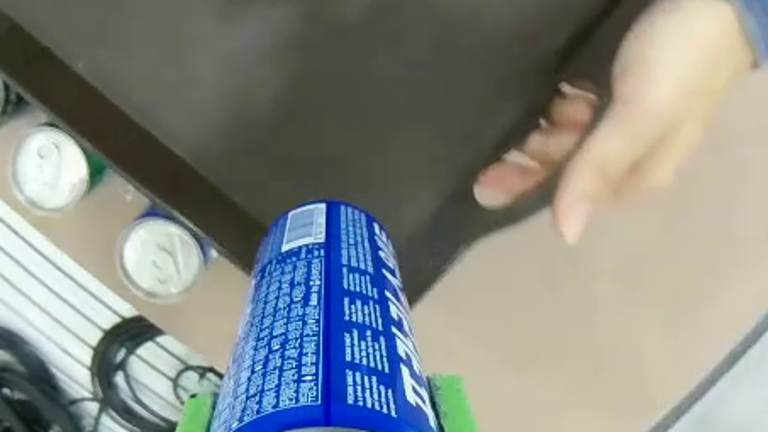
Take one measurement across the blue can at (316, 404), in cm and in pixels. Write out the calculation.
Real size ~ 4.3 cm
Edges: (217, 404), (433, 404)
Size in the image = 433 - 217 = 216 px
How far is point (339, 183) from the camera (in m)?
0.335
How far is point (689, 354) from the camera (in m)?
0.579
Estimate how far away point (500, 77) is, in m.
0.316
